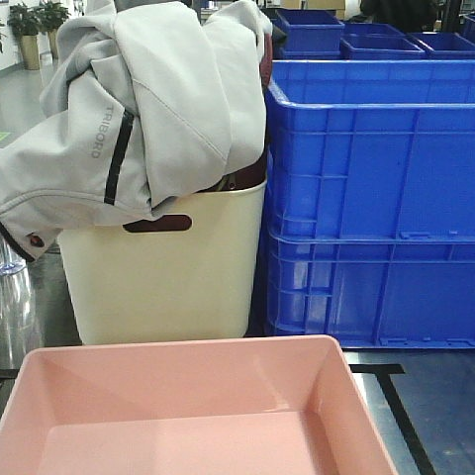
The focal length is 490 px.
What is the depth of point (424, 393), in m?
0.584
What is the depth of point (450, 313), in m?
0.632
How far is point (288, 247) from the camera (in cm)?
58.8
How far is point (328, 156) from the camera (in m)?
0.534
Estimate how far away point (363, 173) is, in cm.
54.7
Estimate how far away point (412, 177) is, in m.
0.550
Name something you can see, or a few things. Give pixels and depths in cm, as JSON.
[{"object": "pink plastic bin", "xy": [299, 394], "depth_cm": 54.4}, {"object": "cream plastic basket", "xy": [200, 281], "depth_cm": 58.6}, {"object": "grey jacket", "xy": [146, 106], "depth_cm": 41.1}]
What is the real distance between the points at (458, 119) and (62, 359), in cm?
49.1
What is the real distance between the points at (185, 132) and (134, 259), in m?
0.193
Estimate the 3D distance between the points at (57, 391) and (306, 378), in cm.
27.0
